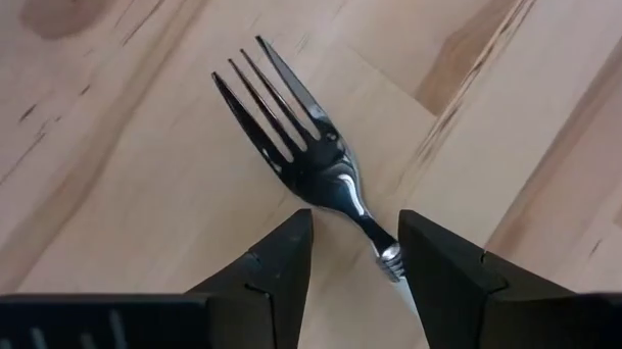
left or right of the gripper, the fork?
Left
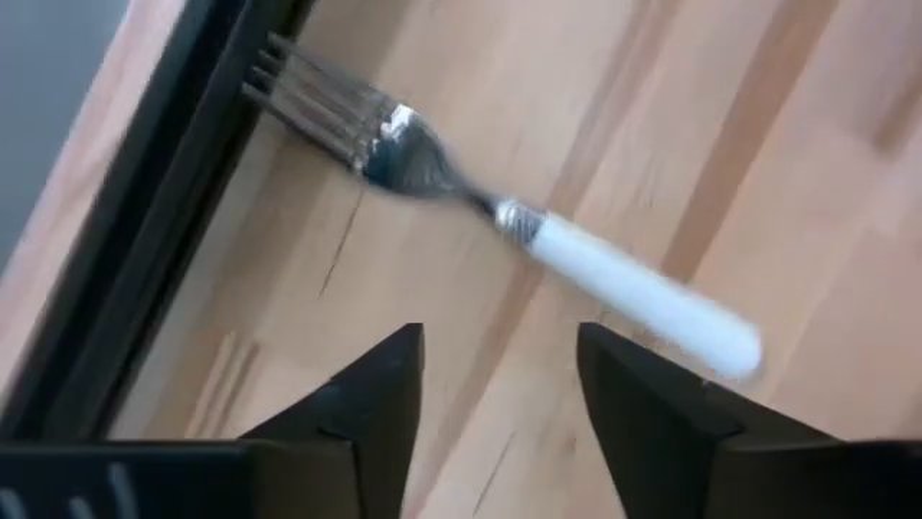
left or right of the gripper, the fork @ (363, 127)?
Left
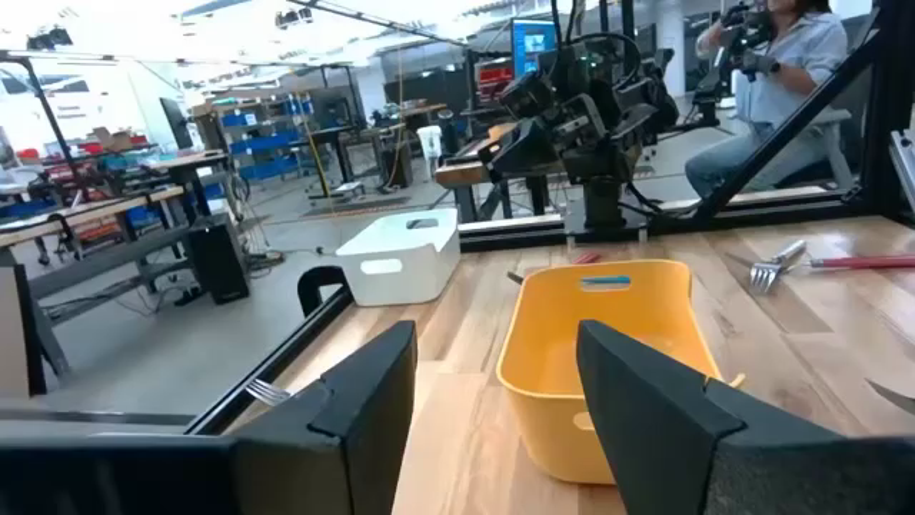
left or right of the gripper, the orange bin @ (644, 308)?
Right
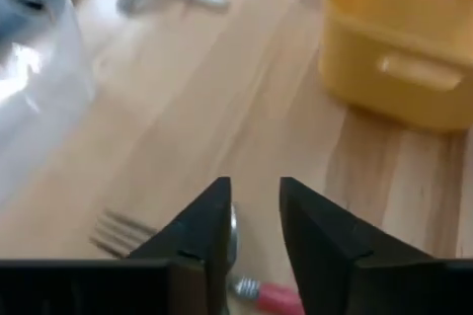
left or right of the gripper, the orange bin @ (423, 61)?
Right
